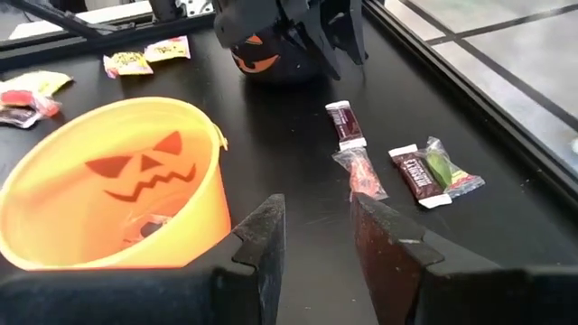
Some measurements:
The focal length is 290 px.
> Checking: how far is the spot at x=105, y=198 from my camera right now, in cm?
It's 27.2 cm away.
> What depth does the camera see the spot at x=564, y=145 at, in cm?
I'd estimate 133.8 cm.
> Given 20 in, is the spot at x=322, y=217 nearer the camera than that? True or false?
true
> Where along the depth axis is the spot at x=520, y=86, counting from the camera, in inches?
It's 62.9 in away.
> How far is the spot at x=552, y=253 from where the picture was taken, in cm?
Around 24.5 cm.
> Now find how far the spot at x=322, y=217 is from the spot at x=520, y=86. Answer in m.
1.873 m
